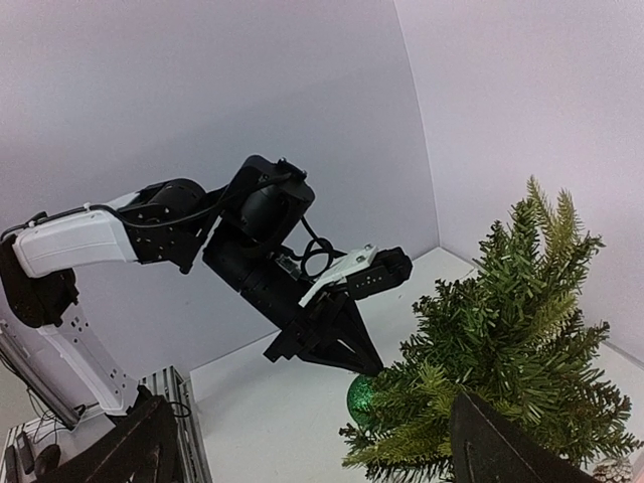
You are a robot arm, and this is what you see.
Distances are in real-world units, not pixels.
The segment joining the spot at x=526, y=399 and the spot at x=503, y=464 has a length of 165 millimeters.
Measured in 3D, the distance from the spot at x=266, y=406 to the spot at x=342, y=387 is 148 millimeters.
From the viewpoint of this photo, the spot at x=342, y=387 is 590 millimeters away.
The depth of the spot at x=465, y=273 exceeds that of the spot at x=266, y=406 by 169 millimeters.
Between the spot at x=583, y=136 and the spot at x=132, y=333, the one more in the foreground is the spot at x=583, y=136.
